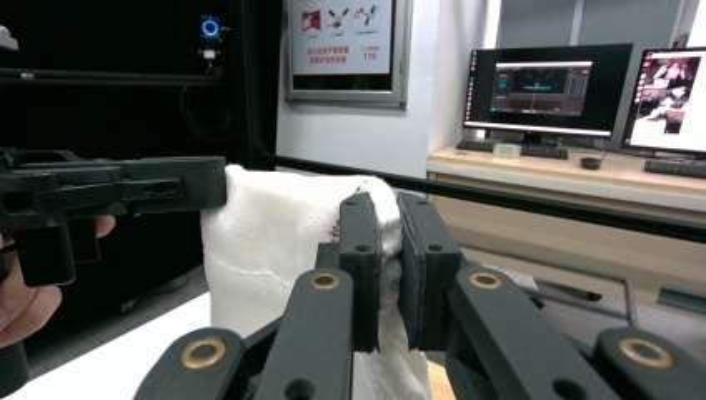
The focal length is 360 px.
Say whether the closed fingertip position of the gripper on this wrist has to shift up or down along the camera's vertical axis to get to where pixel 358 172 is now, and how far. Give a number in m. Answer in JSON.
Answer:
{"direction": "up", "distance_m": 0.105}

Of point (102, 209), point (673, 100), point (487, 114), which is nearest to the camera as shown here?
point (102, 209)

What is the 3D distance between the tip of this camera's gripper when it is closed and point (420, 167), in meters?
1.385

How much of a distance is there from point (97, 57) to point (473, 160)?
134.5 centimetres

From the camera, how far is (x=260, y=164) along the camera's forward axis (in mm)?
1604

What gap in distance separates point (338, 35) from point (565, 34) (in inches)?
40.07

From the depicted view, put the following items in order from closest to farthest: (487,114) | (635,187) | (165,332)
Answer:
(165,332) < (635,187) < (487,114)

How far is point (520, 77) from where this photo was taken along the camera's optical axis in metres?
1.567

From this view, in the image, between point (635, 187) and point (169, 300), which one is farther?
point (169, 300)

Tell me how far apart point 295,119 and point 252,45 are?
407 millimetres

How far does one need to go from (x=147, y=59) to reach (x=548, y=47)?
156.4cm

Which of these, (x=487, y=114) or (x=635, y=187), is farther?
(x=487, y=114)

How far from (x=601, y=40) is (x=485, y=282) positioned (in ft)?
6.343

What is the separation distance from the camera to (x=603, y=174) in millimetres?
1192

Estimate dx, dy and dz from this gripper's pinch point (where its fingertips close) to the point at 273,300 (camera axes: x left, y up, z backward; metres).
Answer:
(0.047, -0.043, -0.064)

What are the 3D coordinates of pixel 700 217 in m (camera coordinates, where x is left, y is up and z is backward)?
(-0.986, -0.051, -1.020)

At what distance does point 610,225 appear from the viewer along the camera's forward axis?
89.1cm

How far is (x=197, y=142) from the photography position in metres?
1.531

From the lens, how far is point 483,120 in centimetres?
170.3

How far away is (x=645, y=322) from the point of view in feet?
5.280

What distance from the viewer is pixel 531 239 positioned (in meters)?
1.340

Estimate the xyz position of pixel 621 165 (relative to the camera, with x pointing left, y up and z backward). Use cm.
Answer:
(-96.7, 12.1, -128.8)

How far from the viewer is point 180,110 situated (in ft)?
4.726

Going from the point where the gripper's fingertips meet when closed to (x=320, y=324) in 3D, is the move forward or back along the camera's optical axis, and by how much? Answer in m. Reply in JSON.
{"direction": "back", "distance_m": 0.056}

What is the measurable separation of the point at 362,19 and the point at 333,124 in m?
0.448

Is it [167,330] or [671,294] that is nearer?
[167,330]

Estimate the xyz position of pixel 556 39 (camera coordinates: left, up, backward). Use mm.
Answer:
(-932, 730, -1635)
